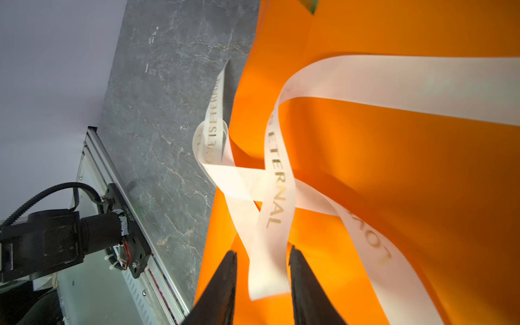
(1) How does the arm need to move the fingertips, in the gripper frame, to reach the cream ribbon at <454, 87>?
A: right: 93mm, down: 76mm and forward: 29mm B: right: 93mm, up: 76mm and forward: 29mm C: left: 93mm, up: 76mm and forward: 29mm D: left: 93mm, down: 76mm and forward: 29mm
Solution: B
